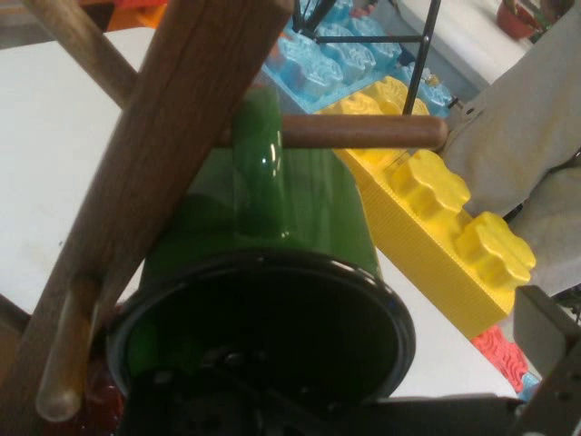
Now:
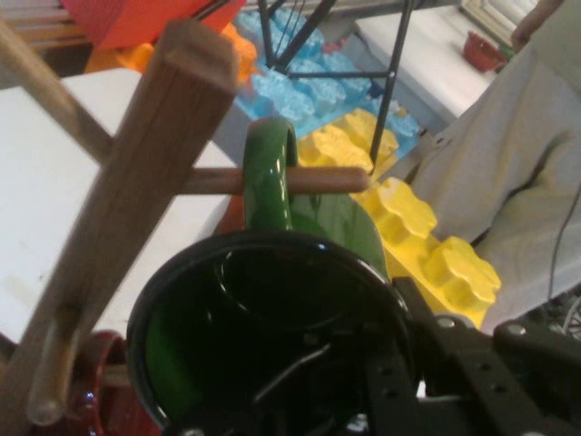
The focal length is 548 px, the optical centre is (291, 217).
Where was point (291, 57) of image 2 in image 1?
[319, 21]
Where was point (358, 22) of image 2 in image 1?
out of view
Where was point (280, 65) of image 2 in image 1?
[307, 29]
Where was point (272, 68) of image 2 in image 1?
[299, 32]
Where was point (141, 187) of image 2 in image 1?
[171, 134]
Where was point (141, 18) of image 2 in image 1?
out of view
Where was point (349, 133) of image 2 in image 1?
[379, 101]
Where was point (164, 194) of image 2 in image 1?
[199, 144]
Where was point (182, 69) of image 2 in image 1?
out of view
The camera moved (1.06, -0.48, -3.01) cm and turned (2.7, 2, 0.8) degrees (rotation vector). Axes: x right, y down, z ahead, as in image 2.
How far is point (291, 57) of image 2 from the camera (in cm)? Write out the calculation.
In image 1: (319, 21)
Lens distortion: small
Without the rotation = (319, 21) rotated by (-2.7, -2, -0.8) degrees = (297, 50)
Parallax in y = 50 - 57 = -7 px, too small to triangulate
Depth by eye ~ 100.3 cm
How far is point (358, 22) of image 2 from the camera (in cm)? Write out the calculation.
In image 1: out of view, so can't triangulate
Depth by eye ~ 134.7 cm
